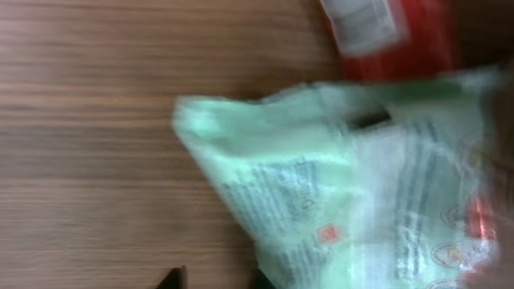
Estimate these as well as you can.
After mirroring the image left-to-right, is the teal plastic packet at pixel (349, 190) on the right or left side?
1: right 2: left
-> 2
If this photo were printed and then turned round through a full circle, which side would the teal plastic packet at pixel (349, 190) be on, left or right?
1: right 2: left
-> 1
